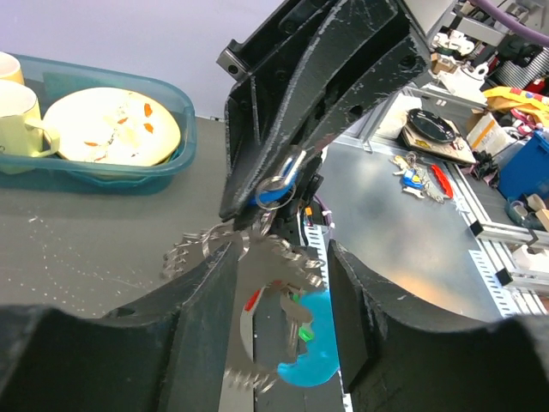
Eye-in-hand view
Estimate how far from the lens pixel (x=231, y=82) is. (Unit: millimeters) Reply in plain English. Depth: 734mm.
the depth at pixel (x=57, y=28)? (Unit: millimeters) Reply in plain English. Pixel (x=57, y=28) sits about 631mm away.
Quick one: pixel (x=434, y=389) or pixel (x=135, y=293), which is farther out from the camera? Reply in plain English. My answer is pixel (x=135, y=293).
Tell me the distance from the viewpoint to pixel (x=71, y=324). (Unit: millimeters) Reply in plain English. Estimated at 40mm.
